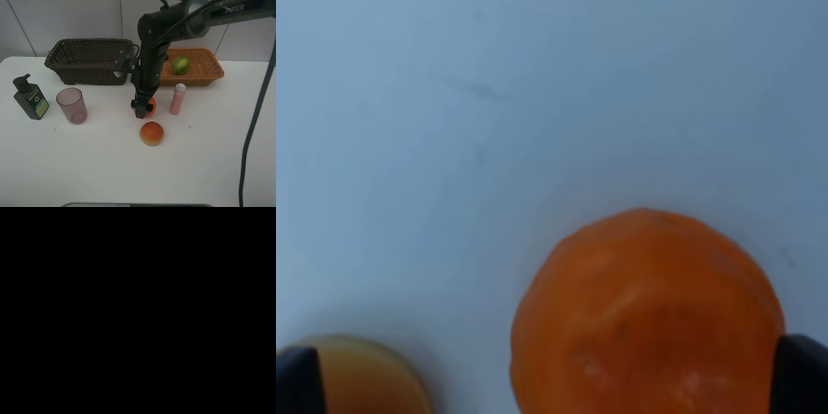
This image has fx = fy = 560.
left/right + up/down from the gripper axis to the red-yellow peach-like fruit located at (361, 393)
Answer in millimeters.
left 51 millimeters, down 30 millimeters
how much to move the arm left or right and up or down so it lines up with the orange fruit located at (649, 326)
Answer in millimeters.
right 23 millimeters, up 4 millimeters
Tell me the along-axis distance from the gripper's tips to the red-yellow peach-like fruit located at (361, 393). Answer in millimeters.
approx. 31 millimeters
